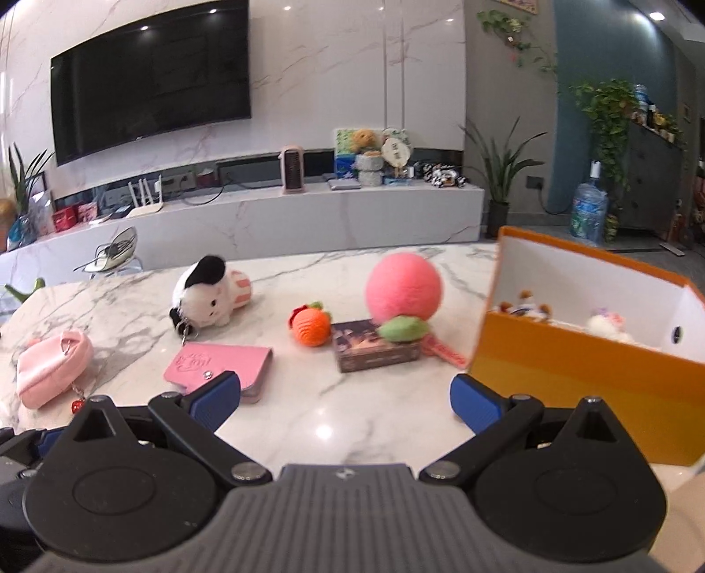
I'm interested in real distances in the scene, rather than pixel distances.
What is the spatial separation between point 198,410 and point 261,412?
0.20m

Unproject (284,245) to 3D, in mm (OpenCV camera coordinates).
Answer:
(-304, -252, 1557)

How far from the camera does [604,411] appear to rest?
6.7 centimetres

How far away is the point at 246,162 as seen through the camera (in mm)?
1577

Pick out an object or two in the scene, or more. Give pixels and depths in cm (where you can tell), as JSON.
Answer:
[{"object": "long marble shelf", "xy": [309, 212], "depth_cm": 149.6}, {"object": "TV", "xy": [150, 79], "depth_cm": 113.8}, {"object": "orange box", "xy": [586, 366], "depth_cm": 18.4}, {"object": "wallet", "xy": [220, 364]}]

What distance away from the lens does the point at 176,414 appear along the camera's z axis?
7.5cm

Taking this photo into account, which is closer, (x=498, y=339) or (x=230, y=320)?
(x=498, y=339)

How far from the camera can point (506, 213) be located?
1.69 m

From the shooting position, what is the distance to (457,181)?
1.61m

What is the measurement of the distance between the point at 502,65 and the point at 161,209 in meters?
2.12

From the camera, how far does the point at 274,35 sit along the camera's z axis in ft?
4.07

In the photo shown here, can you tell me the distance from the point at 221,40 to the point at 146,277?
4.417ft

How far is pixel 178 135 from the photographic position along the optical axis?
4.632 ft

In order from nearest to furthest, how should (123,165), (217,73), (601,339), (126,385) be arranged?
1. (601,339)
2. (126,385)
3. (217,73)
4. (123,165)

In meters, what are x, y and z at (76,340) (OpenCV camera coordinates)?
(-0.312, 0.049, 0.281)

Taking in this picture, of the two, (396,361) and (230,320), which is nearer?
(396,361)

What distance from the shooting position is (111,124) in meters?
1.20

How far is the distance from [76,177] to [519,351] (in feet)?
7.22
